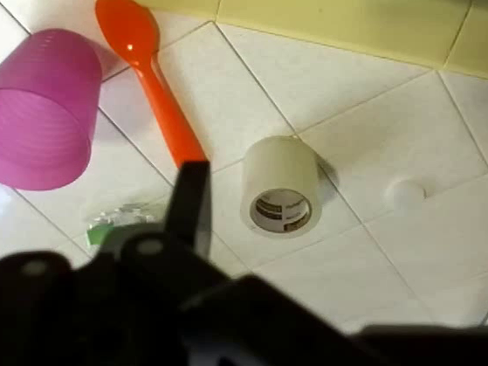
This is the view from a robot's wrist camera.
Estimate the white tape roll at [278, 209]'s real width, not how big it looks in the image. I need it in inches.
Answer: I'd say 2.0 in.
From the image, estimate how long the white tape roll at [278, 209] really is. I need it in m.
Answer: Maybe 0.072 m.
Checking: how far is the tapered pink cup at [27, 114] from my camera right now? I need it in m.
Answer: Maybe 0.368 m.
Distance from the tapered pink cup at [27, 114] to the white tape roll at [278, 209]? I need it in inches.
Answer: About 7.6 in, straight-line.
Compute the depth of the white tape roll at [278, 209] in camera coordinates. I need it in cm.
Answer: I'd say 47.2 cm.
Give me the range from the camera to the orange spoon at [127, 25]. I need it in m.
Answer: Around 0.399 m.
